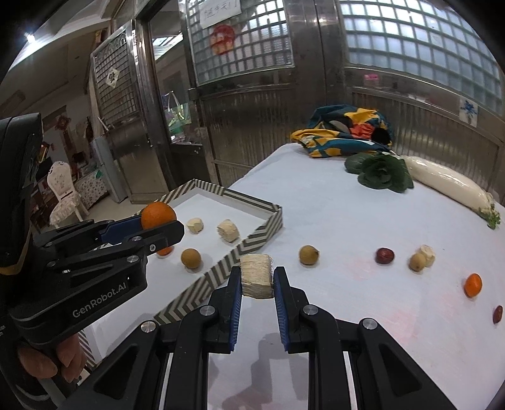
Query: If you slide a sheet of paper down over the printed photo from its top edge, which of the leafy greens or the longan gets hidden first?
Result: the leafy greens
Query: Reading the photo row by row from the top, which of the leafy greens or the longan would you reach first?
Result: the leafy greens
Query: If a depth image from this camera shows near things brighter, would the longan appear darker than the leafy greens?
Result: no
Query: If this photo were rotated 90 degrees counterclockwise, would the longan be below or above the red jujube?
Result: below
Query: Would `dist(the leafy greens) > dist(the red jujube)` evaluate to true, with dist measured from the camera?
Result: yes
